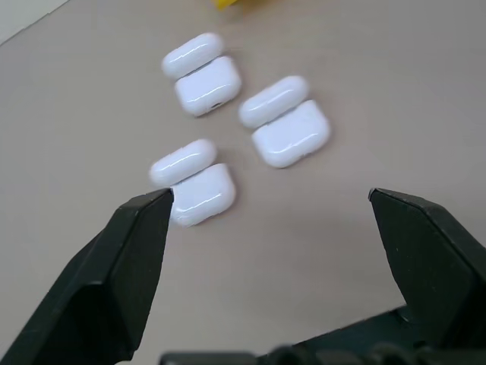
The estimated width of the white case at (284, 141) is 30 millimeters.
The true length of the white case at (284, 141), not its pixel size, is 48 millimeters.
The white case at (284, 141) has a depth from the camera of 196 millimeters.
